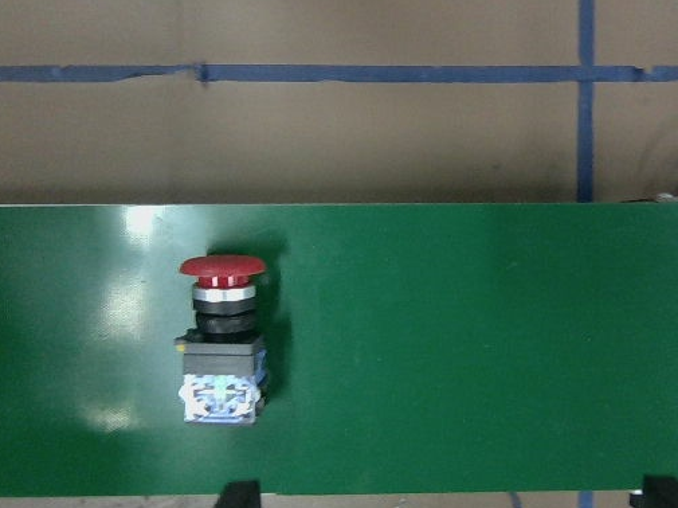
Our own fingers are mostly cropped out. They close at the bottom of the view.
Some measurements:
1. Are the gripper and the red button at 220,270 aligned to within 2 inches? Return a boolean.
false
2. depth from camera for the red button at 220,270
around 11.4 inches
